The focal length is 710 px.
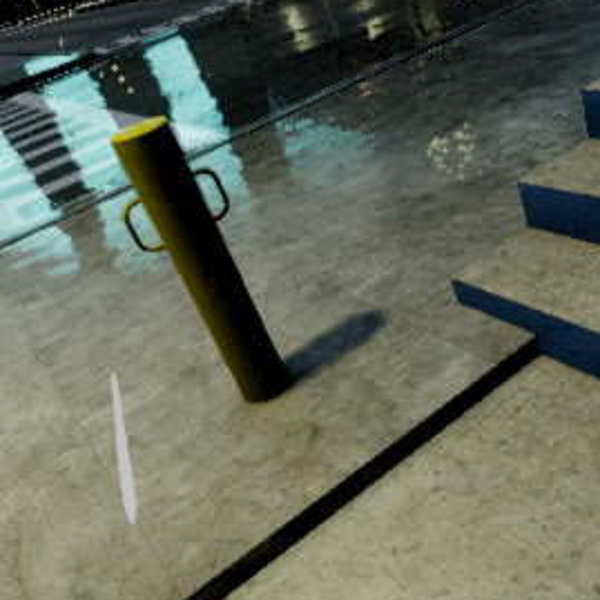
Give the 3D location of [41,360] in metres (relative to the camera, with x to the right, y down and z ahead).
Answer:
(-1.39, 0.34, 4.33)

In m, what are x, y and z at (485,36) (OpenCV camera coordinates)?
(2.08, -2.91, 7.68)

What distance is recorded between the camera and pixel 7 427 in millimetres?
3774

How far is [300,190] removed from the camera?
5.32m

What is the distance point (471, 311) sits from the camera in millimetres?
3104

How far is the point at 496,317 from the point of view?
9.78ft

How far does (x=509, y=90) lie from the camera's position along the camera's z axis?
5709 millimetres

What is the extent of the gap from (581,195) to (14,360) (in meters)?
3.30

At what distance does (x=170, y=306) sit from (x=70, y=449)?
117cm

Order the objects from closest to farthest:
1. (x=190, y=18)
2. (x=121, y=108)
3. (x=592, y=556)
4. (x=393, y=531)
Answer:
(x=592, y=556)
(x=393, y=531)
(x=121, y=108)
(x=190, y=18)

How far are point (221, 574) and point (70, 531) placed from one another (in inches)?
30.4

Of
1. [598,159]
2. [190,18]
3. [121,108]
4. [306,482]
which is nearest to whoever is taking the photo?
[306,482]

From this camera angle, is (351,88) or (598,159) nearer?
(598,159)

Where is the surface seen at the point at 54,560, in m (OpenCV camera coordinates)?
(-0.84, 0.93, 2.74)

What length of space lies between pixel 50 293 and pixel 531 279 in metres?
3.54

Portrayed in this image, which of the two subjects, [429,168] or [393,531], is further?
[429,168]

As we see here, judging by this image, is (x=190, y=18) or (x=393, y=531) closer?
(x=393, y=531)

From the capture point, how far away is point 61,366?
415cm

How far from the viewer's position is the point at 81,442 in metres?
3.38

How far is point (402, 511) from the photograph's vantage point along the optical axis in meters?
2.40

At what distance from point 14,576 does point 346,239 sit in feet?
7.86

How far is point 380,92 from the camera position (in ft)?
23.1

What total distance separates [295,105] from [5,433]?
16.2 feet
